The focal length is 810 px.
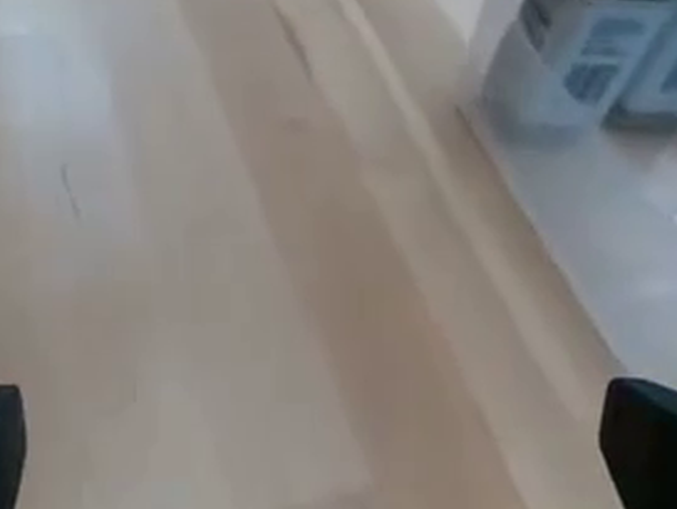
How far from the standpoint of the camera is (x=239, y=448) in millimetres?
255

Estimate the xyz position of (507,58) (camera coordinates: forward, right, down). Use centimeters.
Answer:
(36.8, 7.1, -8.4)

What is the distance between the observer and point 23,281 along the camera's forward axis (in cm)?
27.0

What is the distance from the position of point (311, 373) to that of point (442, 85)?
18.3 cm

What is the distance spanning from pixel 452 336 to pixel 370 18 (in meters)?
0.194

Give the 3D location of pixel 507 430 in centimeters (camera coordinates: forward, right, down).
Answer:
(28.7, 5.7, 6.1)

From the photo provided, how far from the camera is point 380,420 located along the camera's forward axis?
0.904 ft

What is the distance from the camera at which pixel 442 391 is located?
290 millimetres

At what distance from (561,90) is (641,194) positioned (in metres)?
0.064

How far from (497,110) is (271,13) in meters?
0.120

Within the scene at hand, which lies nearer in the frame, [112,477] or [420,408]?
[112,477]

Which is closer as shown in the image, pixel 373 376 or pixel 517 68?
pixel 373 376

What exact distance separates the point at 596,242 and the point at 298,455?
171 mm

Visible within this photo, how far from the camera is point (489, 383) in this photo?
29.8 centimetres

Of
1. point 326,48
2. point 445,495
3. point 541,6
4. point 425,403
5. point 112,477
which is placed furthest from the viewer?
point 326,48

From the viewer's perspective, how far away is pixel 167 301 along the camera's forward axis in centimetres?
28.2

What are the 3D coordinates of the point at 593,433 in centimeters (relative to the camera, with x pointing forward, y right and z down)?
(29.7, 8.9, 6.4)

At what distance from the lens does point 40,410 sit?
0.795 ft

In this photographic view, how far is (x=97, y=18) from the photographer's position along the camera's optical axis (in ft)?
1.218

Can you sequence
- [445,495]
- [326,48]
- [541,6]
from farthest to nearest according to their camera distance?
1. [326,48]
2. [541,6]
3. [445,495]

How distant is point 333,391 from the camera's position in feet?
0.911

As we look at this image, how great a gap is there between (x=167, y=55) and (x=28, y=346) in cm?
16.6

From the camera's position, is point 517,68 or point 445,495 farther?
point 517,68
